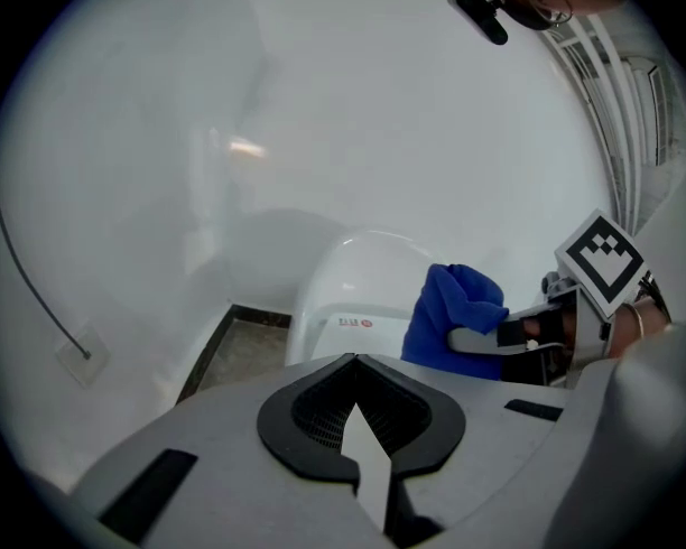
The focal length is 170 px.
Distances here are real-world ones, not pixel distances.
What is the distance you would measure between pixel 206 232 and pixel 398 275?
24.22 inches

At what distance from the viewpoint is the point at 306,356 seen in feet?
0.802

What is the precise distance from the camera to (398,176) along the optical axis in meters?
0.562

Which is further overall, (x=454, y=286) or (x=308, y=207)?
(x=308, y=207)

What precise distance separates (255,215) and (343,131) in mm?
440

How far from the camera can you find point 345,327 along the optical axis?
29.8 centimetres

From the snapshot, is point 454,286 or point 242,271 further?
point 242,271

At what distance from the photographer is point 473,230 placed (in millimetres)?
676

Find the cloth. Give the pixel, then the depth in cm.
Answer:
(451, 316), 13.9 cm

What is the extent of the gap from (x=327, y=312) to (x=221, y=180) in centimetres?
58.1

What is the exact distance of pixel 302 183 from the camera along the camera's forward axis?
1.809 ft

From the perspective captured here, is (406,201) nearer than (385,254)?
No

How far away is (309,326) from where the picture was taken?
286 mm

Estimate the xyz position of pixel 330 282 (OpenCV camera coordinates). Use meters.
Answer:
(-0.025, 0.017, 0.331)

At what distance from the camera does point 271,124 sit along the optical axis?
1.452 feet

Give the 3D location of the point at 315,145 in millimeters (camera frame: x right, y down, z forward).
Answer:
(-98, -444, 495)

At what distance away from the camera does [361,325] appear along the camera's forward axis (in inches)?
12.11

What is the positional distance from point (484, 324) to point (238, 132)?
0.790 m
